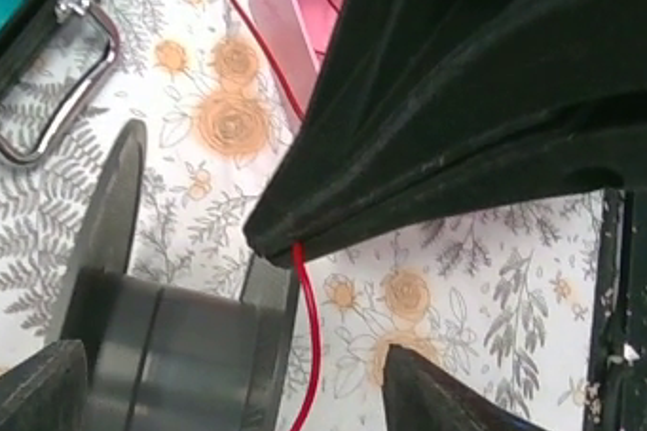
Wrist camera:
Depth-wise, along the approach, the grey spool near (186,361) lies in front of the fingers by 6.2 cm.
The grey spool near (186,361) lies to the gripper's left.
